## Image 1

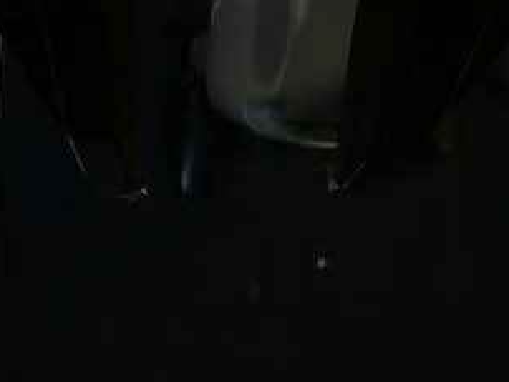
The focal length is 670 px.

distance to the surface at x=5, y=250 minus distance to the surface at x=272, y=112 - 11 in
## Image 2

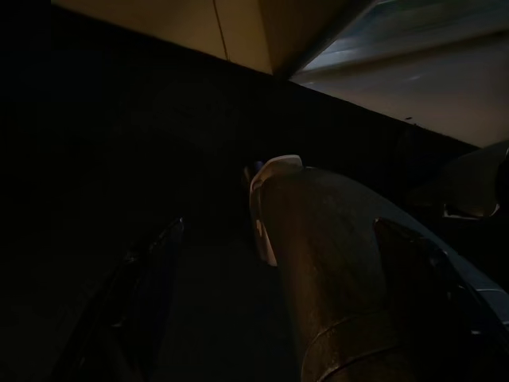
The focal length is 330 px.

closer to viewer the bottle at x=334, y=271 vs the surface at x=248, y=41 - the bottle at x=334, y=271
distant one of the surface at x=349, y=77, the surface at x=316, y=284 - the surface at x=349, y=77
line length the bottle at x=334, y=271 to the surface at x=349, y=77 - 23 in
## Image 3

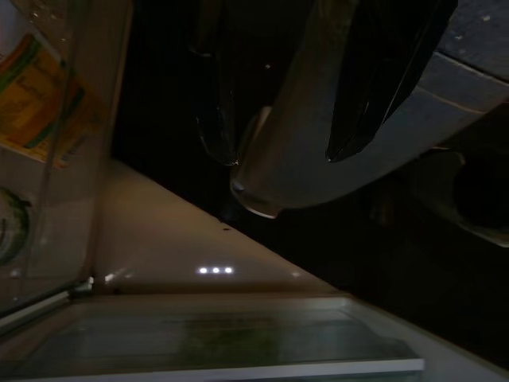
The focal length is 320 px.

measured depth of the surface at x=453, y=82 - 4 in
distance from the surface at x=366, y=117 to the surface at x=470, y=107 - 2 in
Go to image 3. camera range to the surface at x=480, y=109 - 4 in
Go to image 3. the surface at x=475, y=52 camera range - 4 in
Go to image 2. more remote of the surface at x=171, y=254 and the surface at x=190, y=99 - the surface at x=190, y=99
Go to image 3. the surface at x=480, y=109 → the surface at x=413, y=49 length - 2 in
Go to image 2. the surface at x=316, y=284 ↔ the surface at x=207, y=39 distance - 23 in
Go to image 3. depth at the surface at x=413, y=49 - 3 in
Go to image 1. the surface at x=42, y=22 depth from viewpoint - 3 in
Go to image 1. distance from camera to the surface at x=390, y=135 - 4 in
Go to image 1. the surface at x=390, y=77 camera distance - 4 in
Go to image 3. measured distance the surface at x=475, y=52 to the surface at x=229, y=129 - 3 in
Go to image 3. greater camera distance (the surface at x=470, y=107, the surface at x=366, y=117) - the surface at x=470, y=107
